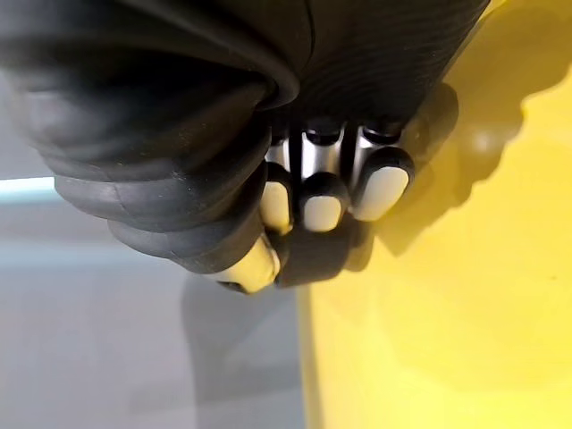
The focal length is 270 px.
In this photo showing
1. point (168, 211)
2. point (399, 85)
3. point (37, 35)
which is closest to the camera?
point (37, 35)

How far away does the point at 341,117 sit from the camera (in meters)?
0.081

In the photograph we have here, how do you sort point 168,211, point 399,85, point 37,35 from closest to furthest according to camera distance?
point 37,35, point 168,211, point 399,85

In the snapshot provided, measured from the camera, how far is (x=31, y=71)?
3.4 cm

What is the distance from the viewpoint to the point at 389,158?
0.085 m

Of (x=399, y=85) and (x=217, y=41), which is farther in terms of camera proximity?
(x=399, y=85)

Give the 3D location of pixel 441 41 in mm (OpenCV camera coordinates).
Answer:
(39, -44, 65)

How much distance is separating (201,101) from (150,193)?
2.0cm

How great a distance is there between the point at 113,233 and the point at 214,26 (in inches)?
1.94

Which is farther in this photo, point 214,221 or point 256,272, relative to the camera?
point 256,272

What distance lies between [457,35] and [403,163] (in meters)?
0.034

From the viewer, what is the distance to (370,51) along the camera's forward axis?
0.062 m

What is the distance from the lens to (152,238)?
61 mm

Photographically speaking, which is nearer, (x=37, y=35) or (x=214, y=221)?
(x=37, y=35)

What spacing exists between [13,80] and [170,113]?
0.020m

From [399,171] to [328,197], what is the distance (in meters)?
0.024

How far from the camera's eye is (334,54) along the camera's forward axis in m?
0.062

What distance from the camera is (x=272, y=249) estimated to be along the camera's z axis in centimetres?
10.1

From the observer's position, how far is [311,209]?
0.094 m

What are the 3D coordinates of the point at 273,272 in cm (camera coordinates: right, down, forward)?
(-0.3, 1.8, 10.6)

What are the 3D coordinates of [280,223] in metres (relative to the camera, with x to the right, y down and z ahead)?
(0.000, -0.001, 0.099)

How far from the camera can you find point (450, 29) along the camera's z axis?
0.061m
